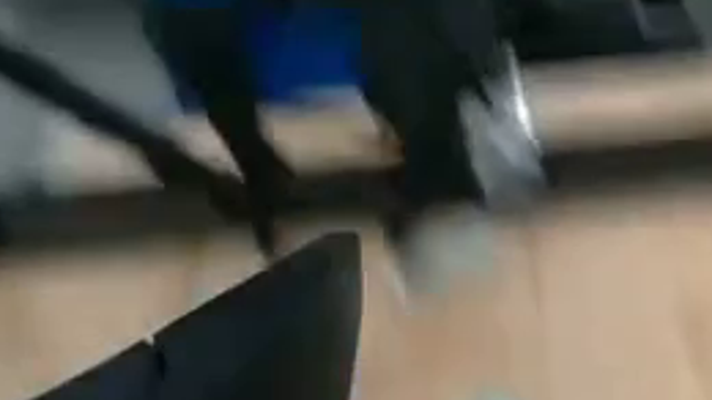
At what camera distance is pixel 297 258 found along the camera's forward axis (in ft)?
0.319

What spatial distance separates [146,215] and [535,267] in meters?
0.309

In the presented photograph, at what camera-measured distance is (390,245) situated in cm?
67.9

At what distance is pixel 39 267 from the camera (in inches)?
28.47

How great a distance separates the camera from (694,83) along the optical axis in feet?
2.557

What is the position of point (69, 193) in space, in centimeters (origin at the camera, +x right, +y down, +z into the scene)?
(-22.9, -0.8, 77.1)

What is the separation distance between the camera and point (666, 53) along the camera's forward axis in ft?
7.426

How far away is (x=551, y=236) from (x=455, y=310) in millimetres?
100

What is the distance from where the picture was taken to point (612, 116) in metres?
0.745

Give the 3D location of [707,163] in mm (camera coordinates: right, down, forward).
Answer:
(279, -28, 673)

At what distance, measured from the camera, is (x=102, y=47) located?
2.835 metres

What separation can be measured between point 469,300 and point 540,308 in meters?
0.050

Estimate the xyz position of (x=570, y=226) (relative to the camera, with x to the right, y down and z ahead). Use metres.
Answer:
(0.164, 0.020, 0.661)

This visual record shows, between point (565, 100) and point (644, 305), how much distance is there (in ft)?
0.846

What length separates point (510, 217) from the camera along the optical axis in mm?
679

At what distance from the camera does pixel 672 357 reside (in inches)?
21.41
